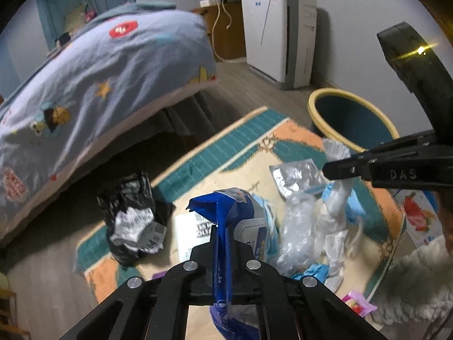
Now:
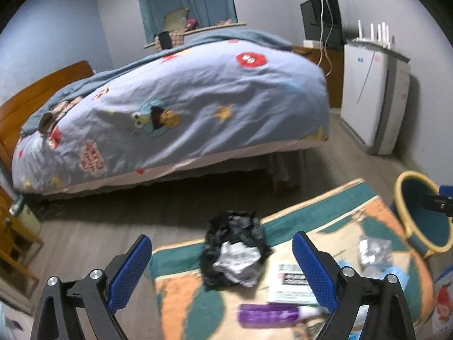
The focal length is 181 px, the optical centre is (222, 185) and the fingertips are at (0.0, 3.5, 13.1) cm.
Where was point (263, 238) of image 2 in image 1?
[156, 196]
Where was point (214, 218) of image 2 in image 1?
[101, 193]
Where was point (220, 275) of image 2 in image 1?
[124, 248]
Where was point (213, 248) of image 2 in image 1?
[108, 222]
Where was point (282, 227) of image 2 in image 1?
[179, 178]
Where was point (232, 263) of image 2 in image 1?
[130, 231]
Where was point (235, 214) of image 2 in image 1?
[126, 182]
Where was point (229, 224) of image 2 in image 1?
[120, 193]
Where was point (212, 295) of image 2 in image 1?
[130, 273]
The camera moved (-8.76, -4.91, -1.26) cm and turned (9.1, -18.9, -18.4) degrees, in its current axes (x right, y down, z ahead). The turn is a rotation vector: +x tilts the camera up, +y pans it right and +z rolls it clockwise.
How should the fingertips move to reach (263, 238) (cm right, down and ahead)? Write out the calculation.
In image 1: (156, 196)
Lens distortion: too large to triangulate
Depth by eye ≈ 30.6 cm
Right of the camera ≈ 7.2 cm
Down from the camera ≈ 9.4 cm
From the fingertips = (right, down, depth) - fingertips = (7.2, 9.4, 30.6) - (0.0, 3.5, 13.1) = (7.2, 5.9, 17.5) cm
Would the fingertips close on that exact spot? no
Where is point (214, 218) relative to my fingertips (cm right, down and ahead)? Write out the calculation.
In image 1: (101, 193)
Lens distortion: too large to triangulate
Depth by eye ≈ 29.6 cm
Right of the camera = (x - centre x) · depth / focal length = (214 - 222) · 29.6 / 181 = -1.3 cm
Down from the camera = (y - centre y) · depth / focal length = (218 - 185) · 29.6 / 181 = 5.4 cm
From the fingertips = (right, down, depth) - fingertips = (-1.3, 5.4, 29.6) - (0.0, 3.5, 13.1) = (-1.3, 1.9, 16.5) cm
Would the fingertips close on that exact spot? no
